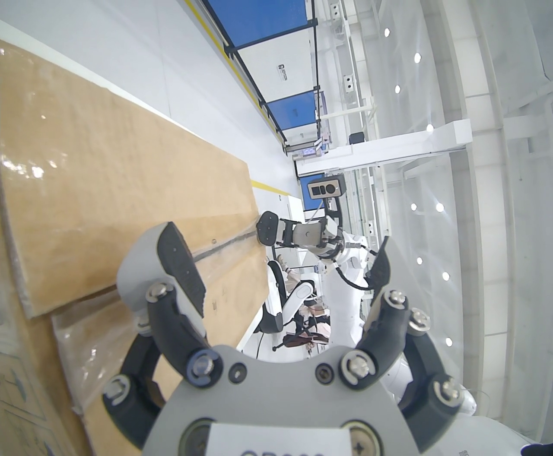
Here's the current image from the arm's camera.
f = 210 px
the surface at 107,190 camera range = 0.115 m.
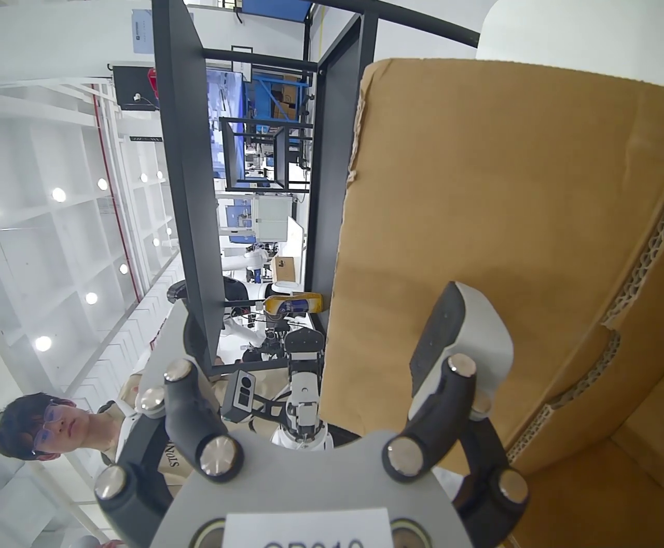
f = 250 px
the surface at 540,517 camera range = 0.151 m.
